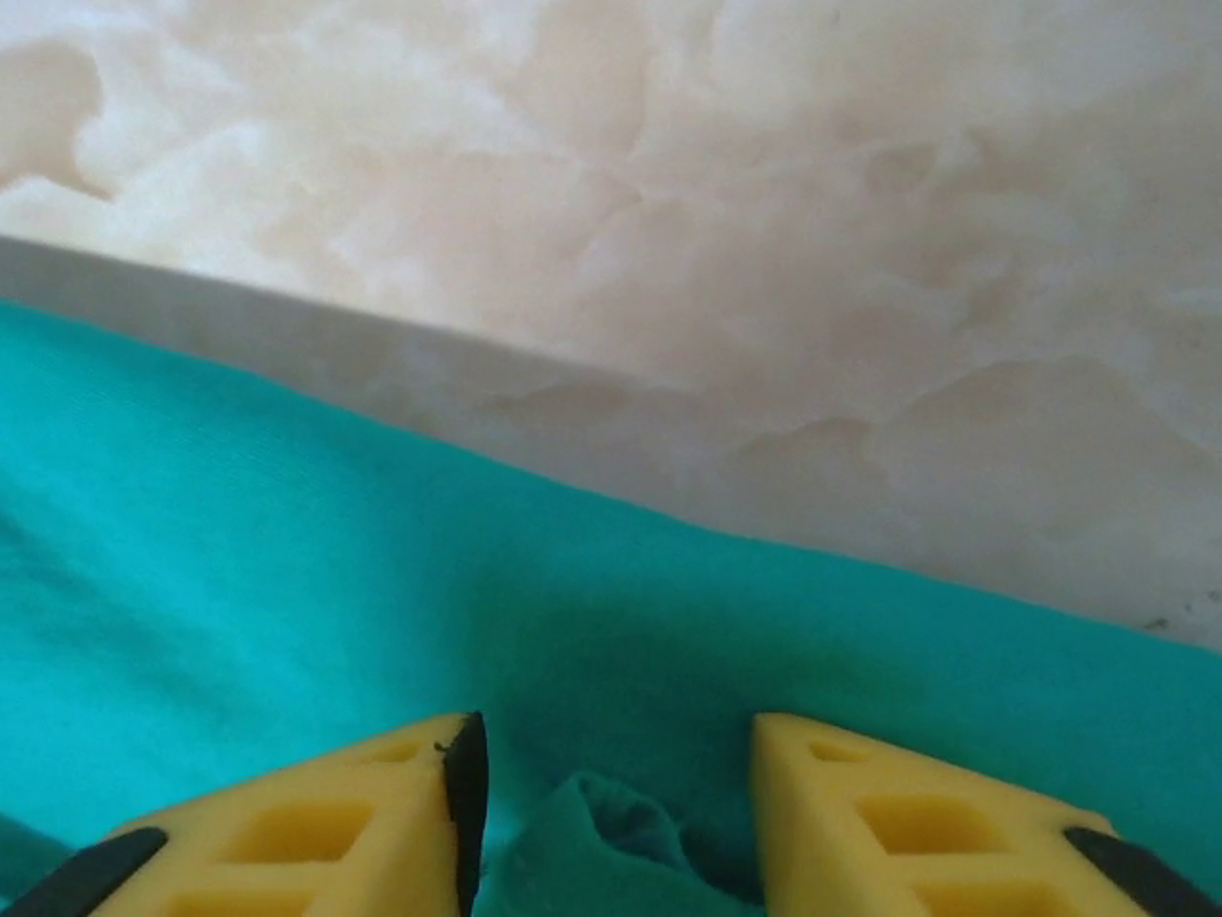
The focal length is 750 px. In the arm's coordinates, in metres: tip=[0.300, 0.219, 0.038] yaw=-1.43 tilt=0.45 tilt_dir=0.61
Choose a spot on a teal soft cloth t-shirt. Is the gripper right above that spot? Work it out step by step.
Teal soft cloth t-shirt: pixel (256, 577)
Where the gripper would land: (638, 705)
Error right in the picture: about -0.062 m
Error up in the picture: about 0.016 m
Picture right, in the arm's axes = (cos(yaw), sin(yaw)) = (cos(-1.43), sin(-1.43)) = (0.140, -0.990)
Picture up, in the arm's axes = (-sin(yaw), cos(yaw)) = (0.990, 0.140)
Move = error right * picture right + error up * picture up = -0.062 * (0.140, -0.990) + 0.016 * (0.990, 0.140) = (0.007, 0.064) m
New position = tip + move = (0.300, 0.219) + (0.007, 0.064) = (0.307, 0.283) m
Distance to move = sqrt(0.007^2 + 0.064^2) = 0.064 m
Lined up (within 0.02 m)? 0.064 >= 0.02, so no
